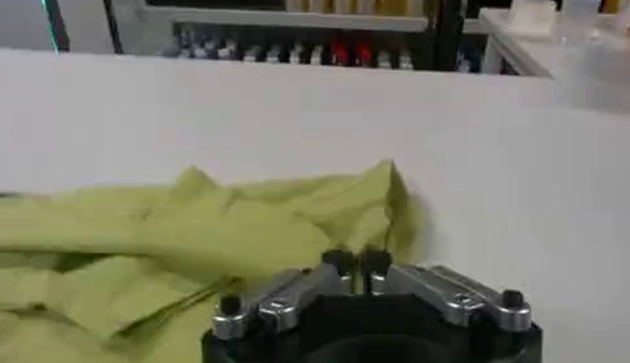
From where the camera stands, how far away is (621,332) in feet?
0.74

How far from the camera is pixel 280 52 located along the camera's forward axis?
4.735 ft

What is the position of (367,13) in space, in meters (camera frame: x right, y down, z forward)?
(0.157, -0.501, 1.258)

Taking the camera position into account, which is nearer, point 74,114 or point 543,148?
point 543,148

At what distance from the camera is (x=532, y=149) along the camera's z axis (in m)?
0.41

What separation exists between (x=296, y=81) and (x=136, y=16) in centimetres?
99.4

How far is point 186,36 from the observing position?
1.62 metres

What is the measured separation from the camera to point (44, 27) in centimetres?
199.0

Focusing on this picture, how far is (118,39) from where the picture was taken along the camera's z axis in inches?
50.89

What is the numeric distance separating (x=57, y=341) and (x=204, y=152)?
0.21 meters

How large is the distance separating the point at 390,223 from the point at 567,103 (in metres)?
0.37

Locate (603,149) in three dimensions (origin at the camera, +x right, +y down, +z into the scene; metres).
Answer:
(0.290, -0.032, 0.408)

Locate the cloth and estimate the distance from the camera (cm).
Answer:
(122,271), 25.6 cm

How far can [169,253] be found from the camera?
26.3 cm

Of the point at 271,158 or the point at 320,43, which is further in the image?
the point at 320,43

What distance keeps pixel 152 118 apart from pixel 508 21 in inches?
33.53

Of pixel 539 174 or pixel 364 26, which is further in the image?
pixel 364 26

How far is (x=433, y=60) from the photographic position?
1.22 metres
